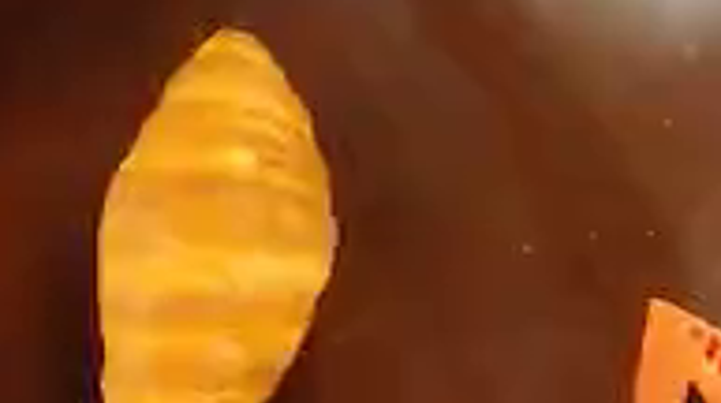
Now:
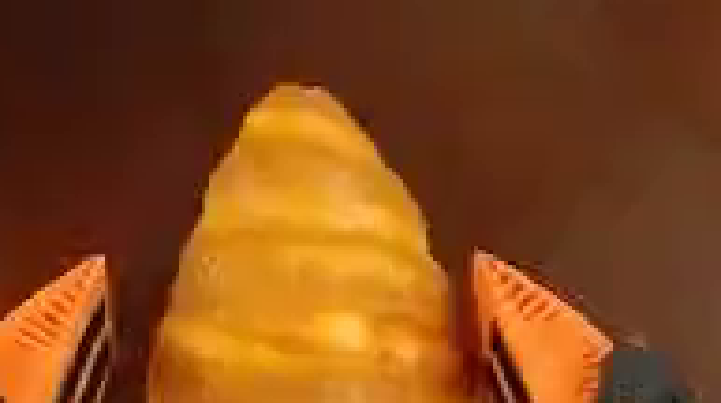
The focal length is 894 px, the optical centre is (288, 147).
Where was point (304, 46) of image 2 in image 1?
[209, 35]
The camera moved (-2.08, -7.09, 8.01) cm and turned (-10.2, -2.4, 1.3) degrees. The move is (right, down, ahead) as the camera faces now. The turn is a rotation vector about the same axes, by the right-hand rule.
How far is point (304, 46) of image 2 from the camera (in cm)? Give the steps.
In image 1: (209, 35)
Lens distortion: small
Without the rotation = (209, 35) rotated by (10.2, 2.4, -1.3) degrees = (240, -130)
Parallax in y = -130 - 46 = -176 px
Pixels from centre = -130 - 147 = -277 px
Depth = (focal length · move down - pixels from centre · move ahead) / parallax = (894 · (-7.09) - (-277) · 8.01) / (-176) = (-6338.46 - (-2218.77)) / (-176) = -4119.69 / (-176) = 23.4 cm
